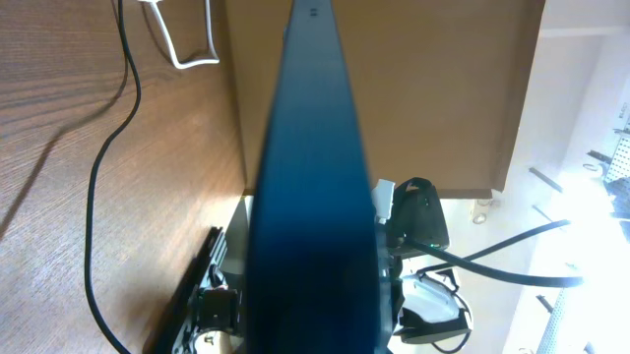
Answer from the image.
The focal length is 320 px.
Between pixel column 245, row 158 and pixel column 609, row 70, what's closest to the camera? pixel column 245, row 158
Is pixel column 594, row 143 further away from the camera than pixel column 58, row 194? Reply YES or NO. YES
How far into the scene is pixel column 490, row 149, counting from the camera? roughly 0.925 m
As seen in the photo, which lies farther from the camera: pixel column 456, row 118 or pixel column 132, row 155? pixel column 456, row 118
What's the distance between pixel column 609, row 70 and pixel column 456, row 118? roughly 2.320 m
